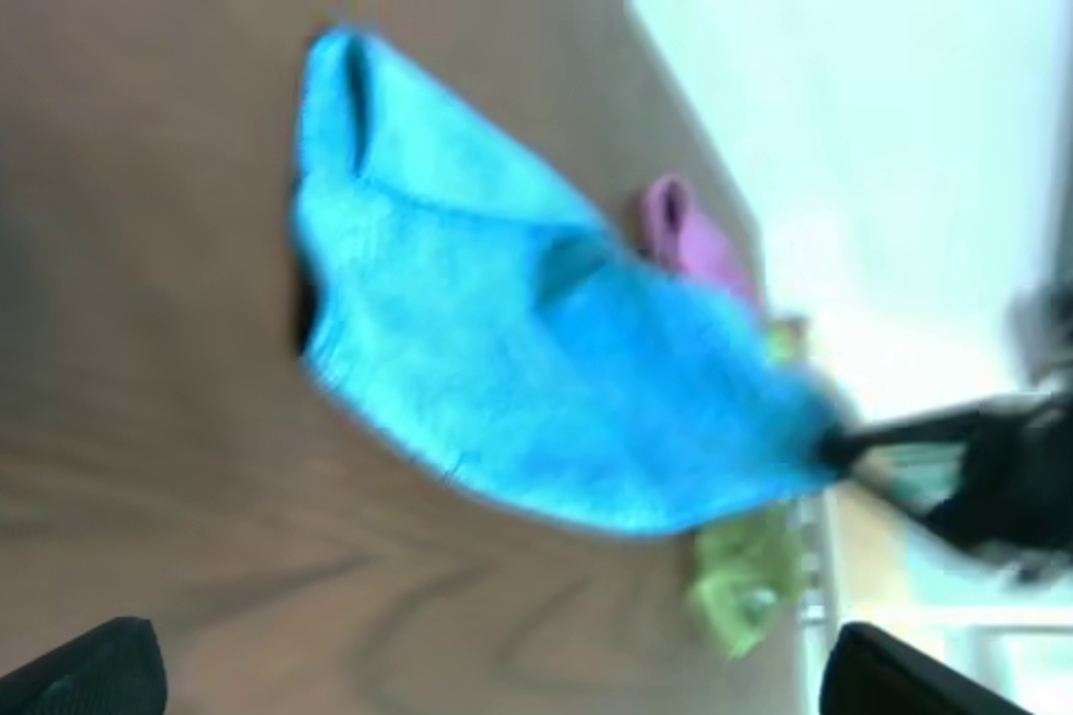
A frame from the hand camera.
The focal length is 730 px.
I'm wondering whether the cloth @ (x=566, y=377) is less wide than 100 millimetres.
No
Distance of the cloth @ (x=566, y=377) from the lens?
370 millimetres
